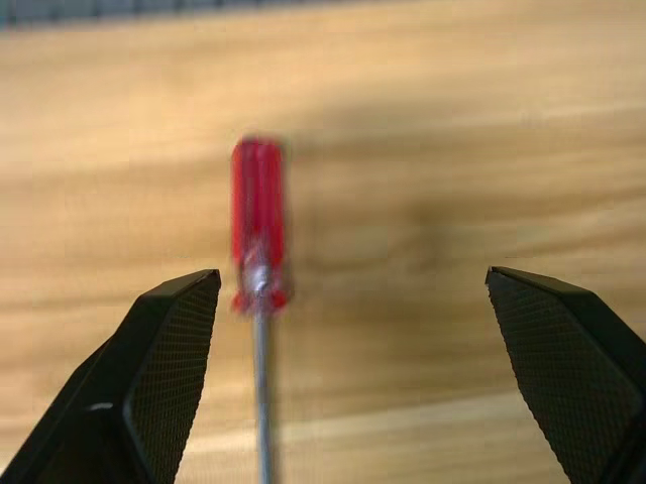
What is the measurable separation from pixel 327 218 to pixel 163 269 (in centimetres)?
8.3

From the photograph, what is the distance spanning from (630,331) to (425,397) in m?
0.11

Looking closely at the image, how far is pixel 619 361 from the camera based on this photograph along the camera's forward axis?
60 millimetres

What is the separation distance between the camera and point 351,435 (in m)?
0.17

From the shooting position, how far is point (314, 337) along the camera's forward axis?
0.18m

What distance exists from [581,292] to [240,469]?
0.493 feet

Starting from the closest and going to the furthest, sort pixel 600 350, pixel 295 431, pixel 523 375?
pixel 600 350, pixel 523 375, pixel 295 431

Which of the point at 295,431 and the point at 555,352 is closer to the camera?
the point at 555,352

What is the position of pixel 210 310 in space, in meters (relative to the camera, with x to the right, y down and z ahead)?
(-0.027, 0.016, 0.096)

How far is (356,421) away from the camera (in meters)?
0.17

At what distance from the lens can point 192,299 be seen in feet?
0.27

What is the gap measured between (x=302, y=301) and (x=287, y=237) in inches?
1.30

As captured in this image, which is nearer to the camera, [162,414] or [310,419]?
[162,414]

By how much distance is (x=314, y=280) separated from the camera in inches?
7.44

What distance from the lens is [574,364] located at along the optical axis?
69 millimetres

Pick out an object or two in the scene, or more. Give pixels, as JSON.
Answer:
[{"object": "screwdriver", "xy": [258, 227]}]

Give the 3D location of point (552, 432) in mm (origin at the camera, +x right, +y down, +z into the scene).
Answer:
(44, 36, 75)

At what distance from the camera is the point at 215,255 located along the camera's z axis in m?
0.19
